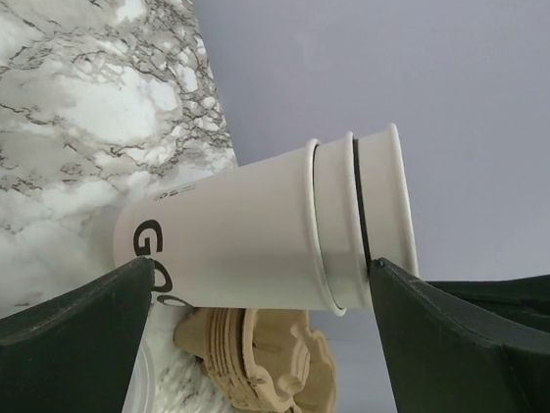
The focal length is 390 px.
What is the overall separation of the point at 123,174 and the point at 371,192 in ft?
0.560

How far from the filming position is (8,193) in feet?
0.591

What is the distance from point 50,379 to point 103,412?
1.26 inches

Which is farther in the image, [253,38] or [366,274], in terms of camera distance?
[253,38]

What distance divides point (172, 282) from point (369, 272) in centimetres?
9.9

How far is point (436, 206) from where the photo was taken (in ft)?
1.339

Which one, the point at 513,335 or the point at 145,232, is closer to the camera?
the point at 513,335

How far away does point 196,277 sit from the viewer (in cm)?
18.4

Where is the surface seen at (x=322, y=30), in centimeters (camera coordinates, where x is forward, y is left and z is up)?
(37.7, -4.6, 17.1)

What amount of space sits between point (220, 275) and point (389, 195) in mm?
85

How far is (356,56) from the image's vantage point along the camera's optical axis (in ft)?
1.236

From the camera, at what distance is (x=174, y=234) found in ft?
0.612

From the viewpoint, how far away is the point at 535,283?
0.133 metres

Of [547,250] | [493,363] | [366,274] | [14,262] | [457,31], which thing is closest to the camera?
[493,363]

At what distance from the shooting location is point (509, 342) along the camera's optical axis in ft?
0.222

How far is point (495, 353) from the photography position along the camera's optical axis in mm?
64

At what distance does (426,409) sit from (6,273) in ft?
0.600

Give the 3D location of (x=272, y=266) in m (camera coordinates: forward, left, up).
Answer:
(0.165, 0.001, -0.026)

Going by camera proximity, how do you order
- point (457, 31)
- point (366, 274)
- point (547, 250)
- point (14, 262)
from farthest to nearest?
point (547, 250) → point (457, 31) → point (14, 262) → point (366, 274)

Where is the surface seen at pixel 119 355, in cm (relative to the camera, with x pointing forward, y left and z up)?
(11.6, 4.8, -4.6)

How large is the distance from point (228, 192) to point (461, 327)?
0.121 m

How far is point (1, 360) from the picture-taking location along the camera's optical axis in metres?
0.067

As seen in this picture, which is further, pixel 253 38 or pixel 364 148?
pixel 253 38
